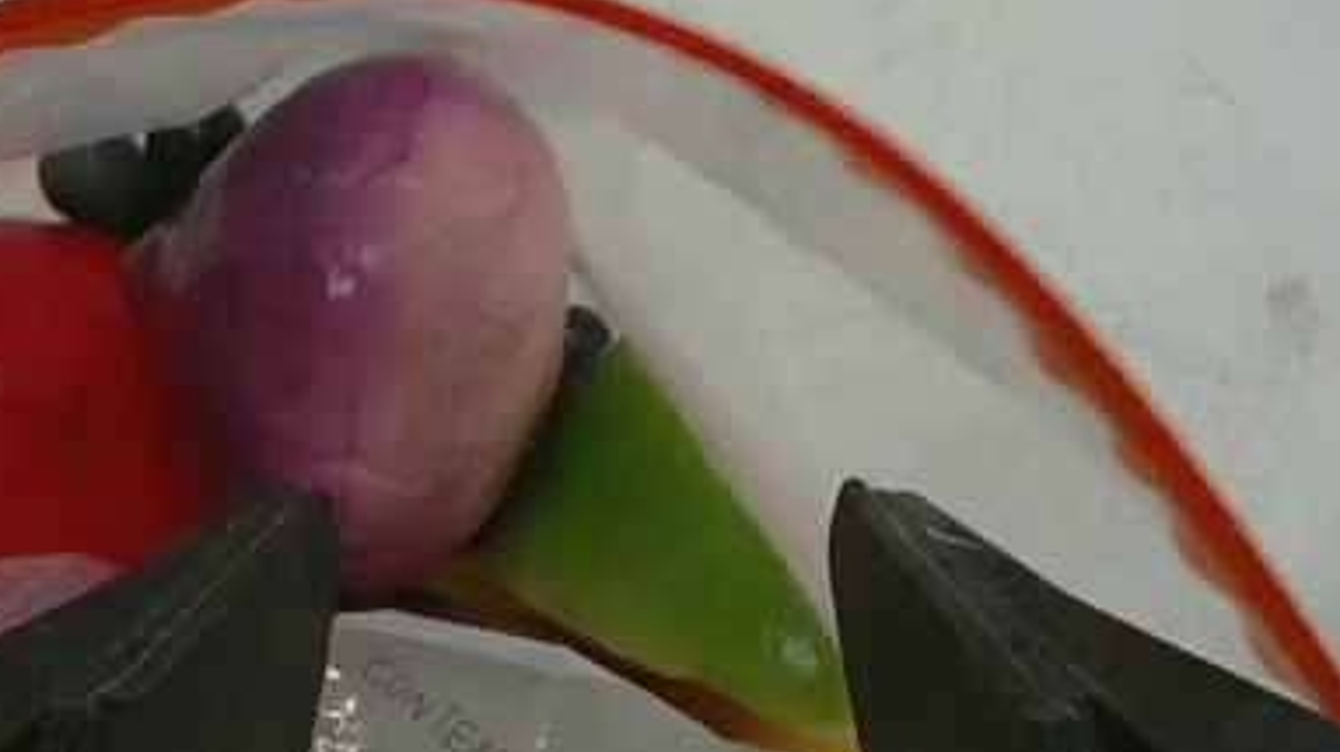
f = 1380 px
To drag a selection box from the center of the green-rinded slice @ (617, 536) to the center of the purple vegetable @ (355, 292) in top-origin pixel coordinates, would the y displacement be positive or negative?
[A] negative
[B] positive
A
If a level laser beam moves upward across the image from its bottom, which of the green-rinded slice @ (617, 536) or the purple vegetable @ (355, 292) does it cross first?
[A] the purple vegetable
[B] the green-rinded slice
B
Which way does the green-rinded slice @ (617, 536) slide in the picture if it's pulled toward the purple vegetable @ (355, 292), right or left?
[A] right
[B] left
B
